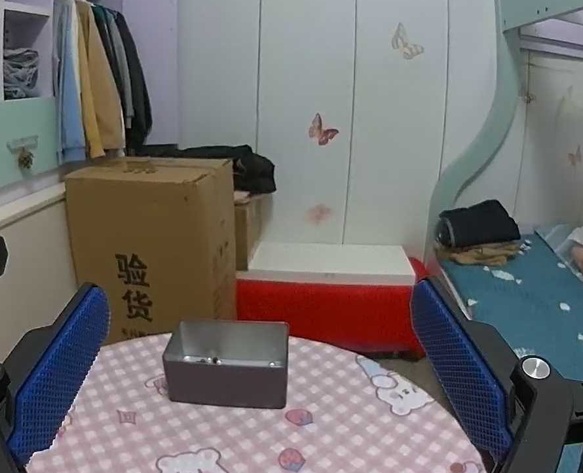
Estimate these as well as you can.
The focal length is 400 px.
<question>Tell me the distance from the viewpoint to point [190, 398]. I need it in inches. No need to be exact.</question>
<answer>approximately 18 in</answer>
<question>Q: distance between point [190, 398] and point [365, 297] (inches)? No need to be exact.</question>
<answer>approximately 44 in</answer>
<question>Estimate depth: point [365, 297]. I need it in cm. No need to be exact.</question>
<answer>approximately 150 cm</answer>
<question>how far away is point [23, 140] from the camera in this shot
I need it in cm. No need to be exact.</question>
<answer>approximately 99 cm</answer>
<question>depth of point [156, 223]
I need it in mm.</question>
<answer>approximately 1057 mm</answer>
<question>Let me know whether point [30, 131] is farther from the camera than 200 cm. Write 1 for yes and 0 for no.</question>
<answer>0</answer>
